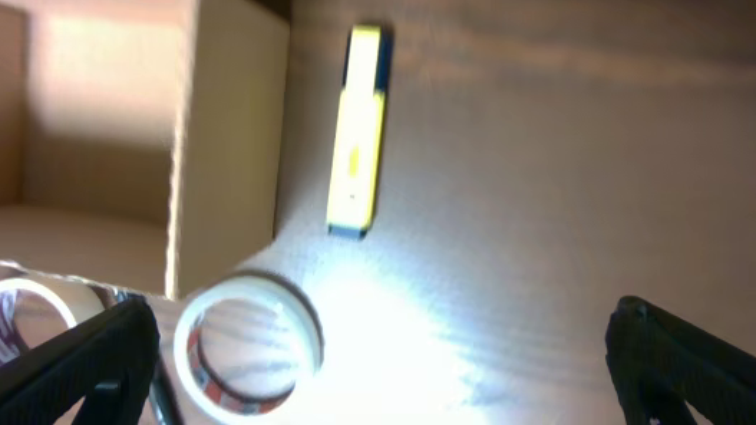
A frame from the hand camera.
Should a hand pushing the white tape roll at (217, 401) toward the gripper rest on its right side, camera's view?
no
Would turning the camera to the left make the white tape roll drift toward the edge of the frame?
no
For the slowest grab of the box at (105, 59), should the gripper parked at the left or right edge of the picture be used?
right
